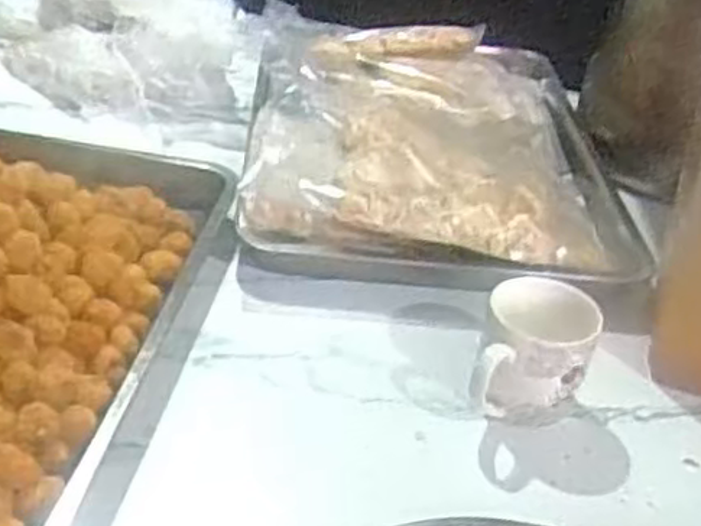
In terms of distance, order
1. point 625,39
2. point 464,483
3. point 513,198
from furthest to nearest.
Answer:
point 625,39
point 513,198
point 464,483

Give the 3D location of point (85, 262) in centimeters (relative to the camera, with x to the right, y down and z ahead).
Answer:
(-21.1, -0.1, 76.5)

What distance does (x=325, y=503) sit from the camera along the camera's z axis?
26.47 inches

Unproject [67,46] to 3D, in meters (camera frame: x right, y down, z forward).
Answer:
(-0.335, -0.256, 1.133)

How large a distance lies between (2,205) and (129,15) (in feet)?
1.539

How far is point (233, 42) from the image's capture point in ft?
3.628

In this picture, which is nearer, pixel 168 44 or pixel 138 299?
pixel 138 299

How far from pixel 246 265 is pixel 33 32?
1.780ft

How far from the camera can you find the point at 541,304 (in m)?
0.709

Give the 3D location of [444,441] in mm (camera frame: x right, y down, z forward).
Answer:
(71, 134, 715)

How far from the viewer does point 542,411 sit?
2.347 feet

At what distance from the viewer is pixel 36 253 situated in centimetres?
73.1

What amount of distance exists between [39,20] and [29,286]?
2.106ft

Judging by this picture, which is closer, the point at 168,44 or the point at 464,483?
the point at 464,483

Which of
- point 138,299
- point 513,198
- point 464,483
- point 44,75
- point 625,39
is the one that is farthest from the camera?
point 44,75

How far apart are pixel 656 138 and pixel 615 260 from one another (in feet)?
0.622

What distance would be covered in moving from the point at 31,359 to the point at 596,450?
417 mm

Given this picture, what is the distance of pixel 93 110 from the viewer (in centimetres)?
109.4

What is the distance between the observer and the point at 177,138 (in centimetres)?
106.7

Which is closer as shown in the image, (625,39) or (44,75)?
(625,39)

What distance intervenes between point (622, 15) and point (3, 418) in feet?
2.520

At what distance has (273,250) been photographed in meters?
0.857

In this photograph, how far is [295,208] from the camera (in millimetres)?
877
